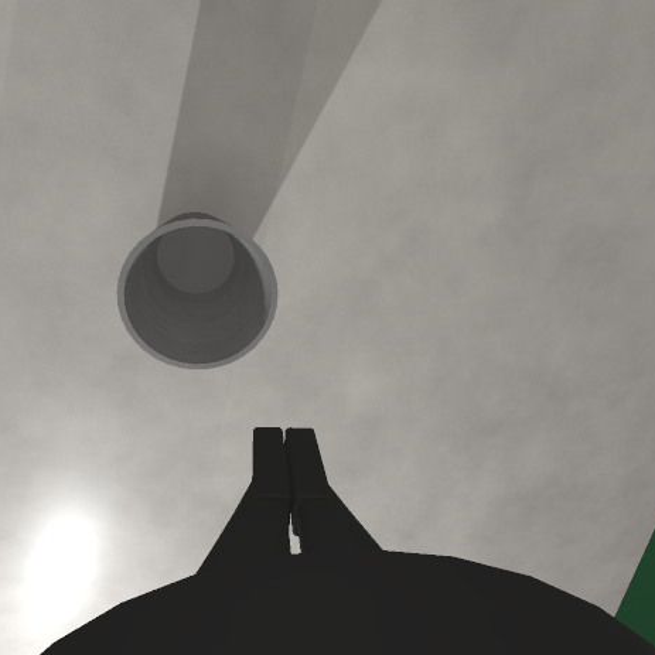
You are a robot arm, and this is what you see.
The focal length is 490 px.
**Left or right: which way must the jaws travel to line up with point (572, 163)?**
right

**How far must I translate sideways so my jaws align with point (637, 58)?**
right by 21.0 centimetres

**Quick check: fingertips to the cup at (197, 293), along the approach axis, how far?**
about 15.6 centimetres

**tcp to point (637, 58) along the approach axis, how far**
about 17.0 centimetres

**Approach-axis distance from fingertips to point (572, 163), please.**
about 17.7 centimetres

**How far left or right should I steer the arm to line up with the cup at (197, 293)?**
left by 4.3 centimetres

